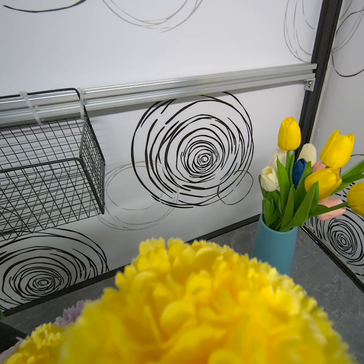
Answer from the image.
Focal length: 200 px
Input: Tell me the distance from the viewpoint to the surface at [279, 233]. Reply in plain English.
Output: About 0.334 m from the camera.
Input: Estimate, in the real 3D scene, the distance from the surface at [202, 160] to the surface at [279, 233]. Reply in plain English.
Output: That's roughly 0.274 m.
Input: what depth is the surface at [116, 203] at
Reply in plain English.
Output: 0.547 m.
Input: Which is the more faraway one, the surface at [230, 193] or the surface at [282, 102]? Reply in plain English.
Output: I think the surface at [230, 193].
